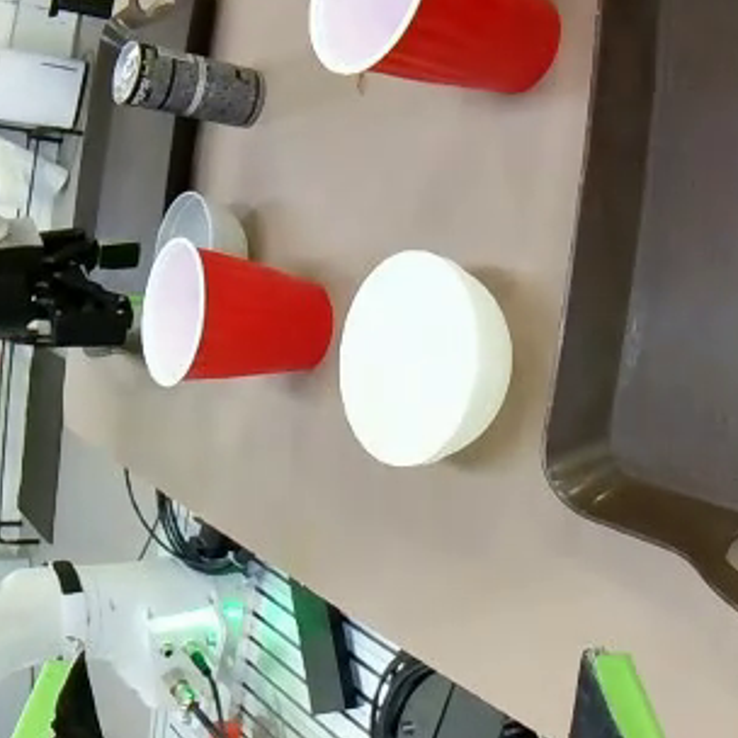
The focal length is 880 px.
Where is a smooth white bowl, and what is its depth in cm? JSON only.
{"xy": [428, 336], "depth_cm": 44.3}
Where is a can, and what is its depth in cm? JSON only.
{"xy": [163, 81], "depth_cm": 63.6}
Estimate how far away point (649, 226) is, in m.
0.375
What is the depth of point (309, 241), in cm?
61.9
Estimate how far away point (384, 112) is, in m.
0.548
